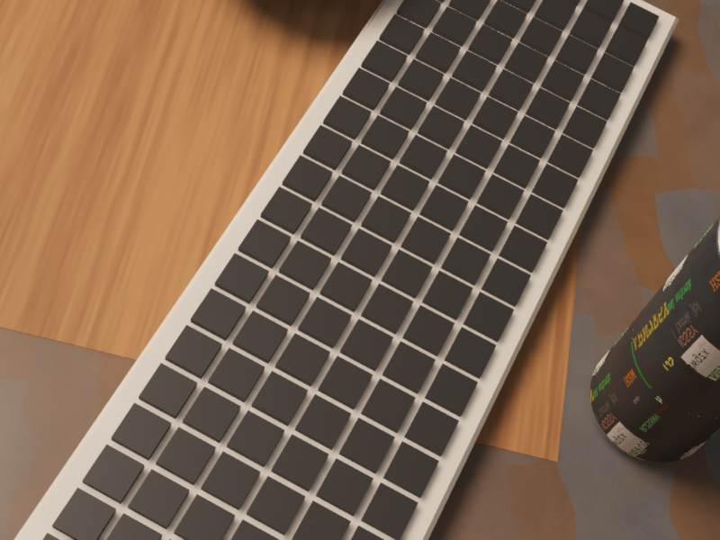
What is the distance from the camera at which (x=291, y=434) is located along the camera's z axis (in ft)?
1.508

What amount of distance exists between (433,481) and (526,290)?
9.6 centimetres

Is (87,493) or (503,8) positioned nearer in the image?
(87,493)

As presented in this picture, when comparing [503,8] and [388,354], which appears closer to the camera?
[388,354]

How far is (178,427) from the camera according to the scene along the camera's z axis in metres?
0.450

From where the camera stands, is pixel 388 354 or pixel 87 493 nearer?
pixel 87 493

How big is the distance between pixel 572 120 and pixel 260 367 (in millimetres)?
193

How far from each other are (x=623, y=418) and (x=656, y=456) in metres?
0.024

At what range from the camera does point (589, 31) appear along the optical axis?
58.2 cm

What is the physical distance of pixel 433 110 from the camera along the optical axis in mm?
543

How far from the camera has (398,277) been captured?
0.498 meters

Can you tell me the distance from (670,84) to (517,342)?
182 millimetres

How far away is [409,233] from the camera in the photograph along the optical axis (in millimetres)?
509

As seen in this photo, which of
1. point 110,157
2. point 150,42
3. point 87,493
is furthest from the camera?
point 150,42

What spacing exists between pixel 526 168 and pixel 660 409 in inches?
5.21

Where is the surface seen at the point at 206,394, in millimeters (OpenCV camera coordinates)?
(-58, 47, 458)

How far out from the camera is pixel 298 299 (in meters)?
0.485

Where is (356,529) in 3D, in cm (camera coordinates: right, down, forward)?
(-0.1, 9.5, 44.3)

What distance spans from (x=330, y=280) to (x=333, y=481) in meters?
0.085

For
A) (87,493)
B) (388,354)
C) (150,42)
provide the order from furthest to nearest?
1. (150,42)
2. (388,354)
3. (87,493)

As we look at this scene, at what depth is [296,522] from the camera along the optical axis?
1.455 feet

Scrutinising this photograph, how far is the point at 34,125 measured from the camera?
52.3 centimetres

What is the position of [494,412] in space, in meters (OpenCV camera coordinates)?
(0.055, 0.058, 0.494)
